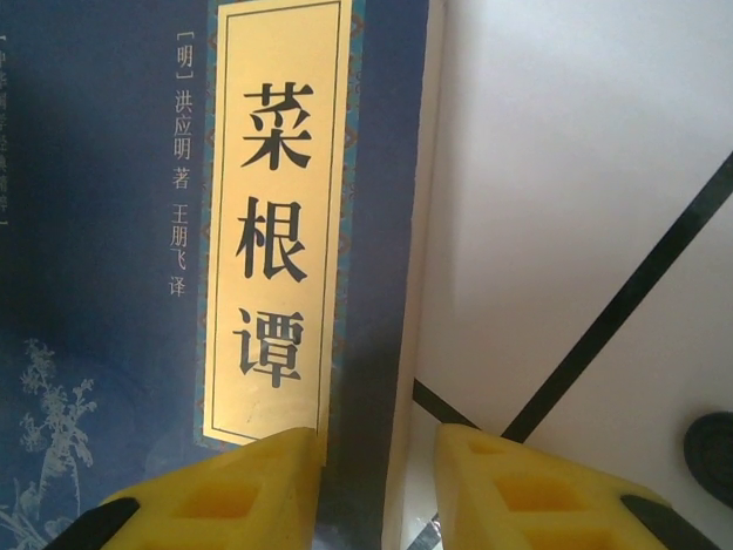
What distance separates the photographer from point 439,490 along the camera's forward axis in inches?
3.44

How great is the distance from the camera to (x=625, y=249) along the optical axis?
8.0 cm

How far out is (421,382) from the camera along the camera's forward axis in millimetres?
95

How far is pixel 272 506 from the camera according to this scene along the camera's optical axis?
0.062 m

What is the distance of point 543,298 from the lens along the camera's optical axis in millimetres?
85

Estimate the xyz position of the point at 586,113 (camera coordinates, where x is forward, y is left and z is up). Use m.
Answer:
(0.081, -0.039, 0.028)

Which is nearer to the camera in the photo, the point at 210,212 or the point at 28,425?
the point at 210,212

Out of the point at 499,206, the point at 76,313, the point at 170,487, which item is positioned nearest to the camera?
the point at 170,487

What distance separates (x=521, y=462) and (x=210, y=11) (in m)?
0.103

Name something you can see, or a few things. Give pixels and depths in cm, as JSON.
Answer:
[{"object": "navy book", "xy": [109, 226], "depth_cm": 10.8}]

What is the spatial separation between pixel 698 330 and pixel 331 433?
0.068 meters

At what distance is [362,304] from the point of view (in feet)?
0.284

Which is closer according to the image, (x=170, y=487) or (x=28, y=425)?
(x=170, y=487)

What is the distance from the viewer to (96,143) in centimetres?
10.8

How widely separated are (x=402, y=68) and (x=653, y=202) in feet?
0.159

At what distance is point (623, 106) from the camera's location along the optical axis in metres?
0.079

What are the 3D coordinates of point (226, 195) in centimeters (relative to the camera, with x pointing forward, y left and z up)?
(9.6, 2.9, 1.7)

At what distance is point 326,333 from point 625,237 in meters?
0.056
